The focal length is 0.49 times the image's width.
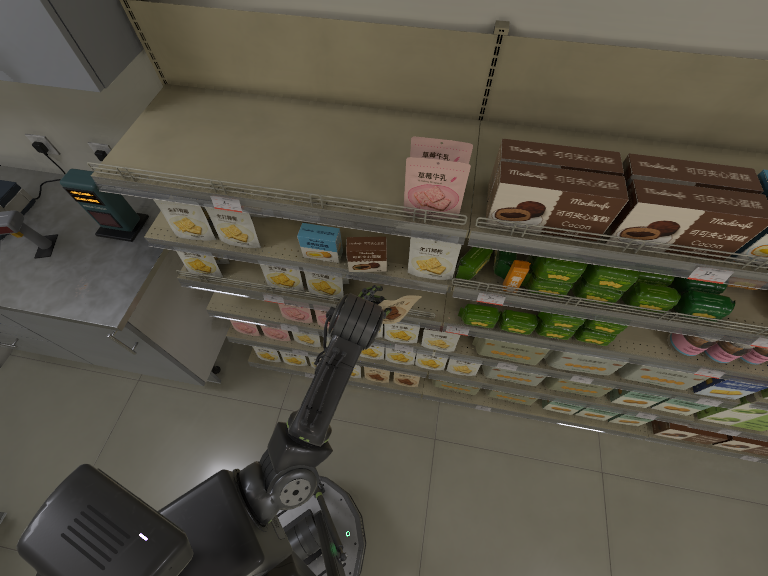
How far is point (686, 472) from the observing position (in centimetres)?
186.6

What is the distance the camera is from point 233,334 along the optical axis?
5.658 ft

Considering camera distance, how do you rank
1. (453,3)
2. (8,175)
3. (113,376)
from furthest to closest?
(113,376), (8,175), (453,3)

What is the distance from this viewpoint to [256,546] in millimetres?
625

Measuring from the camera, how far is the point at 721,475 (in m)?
1.859

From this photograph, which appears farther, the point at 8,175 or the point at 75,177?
the point at 8,175

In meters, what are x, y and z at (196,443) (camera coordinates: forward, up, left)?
(1.938, -0.772, 0.931)

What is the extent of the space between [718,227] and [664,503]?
66.04 inches

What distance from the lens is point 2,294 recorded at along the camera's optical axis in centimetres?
134.0

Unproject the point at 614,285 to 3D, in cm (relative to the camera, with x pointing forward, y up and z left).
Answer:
(93.5, 0.6, -55.2)

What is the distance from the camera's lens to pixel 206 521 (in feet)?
2.102

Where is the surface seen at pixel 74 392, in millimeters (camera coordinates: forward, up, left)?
(2072, -554, 1642)

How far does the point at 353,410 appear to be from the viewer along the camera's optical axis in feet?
6.627

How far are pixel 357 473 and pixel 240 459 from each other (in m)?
0.575

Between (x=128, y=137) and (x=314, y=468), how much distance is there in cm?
93.4

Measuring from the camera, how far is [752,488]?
6.005 ft

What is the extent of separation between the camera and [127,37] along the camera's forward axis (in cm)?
101.2

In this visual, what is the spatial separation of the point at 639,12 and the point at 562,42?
0.493ft

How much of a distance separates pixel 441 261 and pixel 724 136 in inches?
29.35

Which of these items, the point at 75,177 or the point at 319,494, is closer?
the point at 75,177

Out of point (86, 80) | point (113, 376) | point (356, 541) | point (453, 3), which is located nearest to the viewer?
point (453, 3)

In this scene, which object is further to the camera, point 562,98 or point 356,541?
point 356,541

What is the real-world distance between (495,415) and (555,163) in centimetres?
154.9
